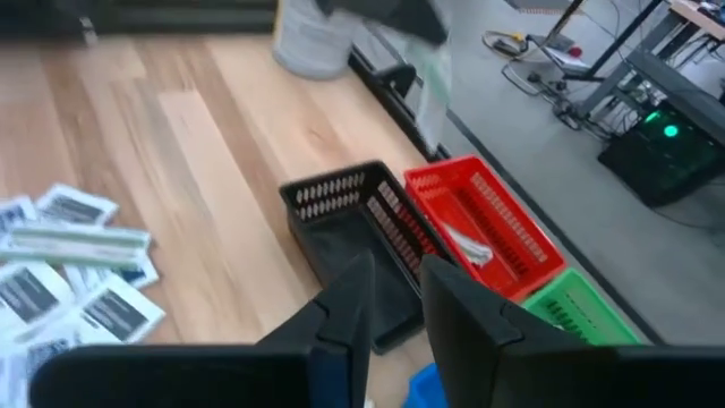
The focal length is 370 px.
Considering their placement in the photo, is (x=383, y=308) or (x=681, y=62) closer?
(x=383, y=308)

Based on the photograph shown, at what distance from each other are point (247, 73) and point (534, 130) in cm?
228.4

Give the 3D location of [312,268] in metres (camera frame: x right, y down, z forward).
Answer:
(-0.045, 0.056, 0.325)

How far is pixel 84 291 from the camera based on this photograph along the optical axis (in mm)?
258

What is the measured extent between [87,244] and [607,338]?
456 millimetres

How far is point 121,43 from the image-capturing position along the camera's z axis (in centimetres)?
41.9

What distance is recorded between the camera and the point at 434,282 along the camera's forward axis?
0.295 ft

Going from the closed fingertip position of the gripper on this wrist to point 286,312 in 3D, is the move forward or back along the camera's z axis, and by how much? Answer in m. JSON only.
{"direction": "forward", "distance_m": 0.189}

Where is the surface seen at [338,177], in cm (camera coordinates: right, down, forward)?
(-2.3, -2.5, 33.9)

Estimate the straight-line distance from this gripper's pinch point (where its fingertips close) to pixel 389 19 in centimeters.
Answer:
14.2

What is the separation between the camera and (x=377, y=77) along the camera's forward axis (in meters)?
0.511

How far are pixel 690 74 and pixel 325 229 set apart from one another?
9.630 feet

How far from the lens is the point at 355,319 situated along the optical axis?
0.067 metres

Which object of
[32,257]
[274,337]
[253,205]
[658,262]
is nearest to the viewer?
[274,337]

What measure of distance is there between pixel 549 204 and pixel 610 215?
42.3cm

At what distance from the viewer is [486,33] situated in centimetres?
306.7

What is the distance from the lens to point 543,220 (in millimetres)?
1831

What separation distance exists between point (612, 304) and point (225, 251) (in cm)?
184.6

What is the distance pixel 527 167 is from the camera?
81.73 inches

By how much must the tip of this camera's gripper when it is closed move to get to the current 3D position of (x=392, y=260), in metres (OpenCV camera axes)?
(0.019, 0.036, 0.253)

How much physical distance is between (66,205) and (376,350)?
266 millimetres

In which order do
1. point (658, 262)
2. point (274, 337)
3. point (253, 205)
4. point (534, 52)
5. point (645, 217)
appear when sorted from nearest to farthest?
1. point (274, 337)
2. point (253, 205)
3. point (658, 262)
4. point (645, 217)
5. point (534, 52)

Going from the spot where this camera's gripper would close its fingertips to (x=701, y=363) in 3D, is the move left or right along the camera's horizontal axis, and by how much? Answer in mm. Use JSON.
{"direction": "right", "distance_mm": 22}

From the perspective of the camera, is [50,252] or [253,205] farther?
[253,205]

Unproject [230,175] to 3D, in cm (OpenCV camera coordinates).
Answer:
(-13.0, -2.9, 36.1)

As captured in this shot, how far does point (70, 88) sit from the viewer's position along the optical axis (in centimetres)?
35.8

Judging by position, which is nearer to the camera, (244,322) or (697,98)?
(244,322)
